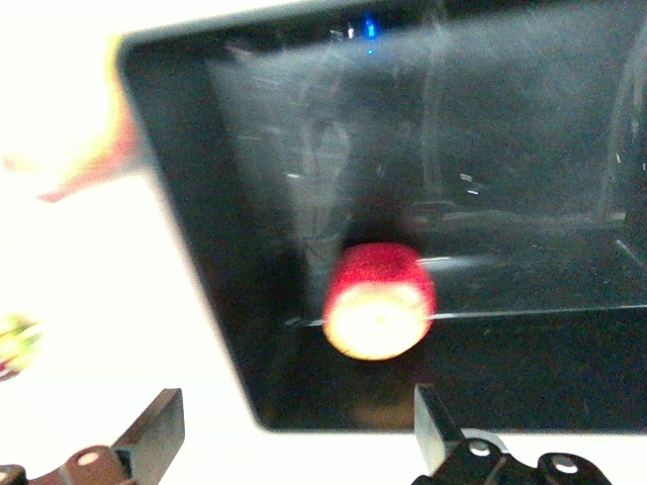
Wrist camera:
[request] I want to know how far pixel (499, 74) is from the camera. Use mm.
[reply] 215 mm.
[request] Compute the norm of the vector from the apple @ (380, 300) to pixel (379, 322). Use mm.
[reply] 16 mm.
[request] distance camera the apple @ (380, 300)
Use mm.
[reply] 237 mm.
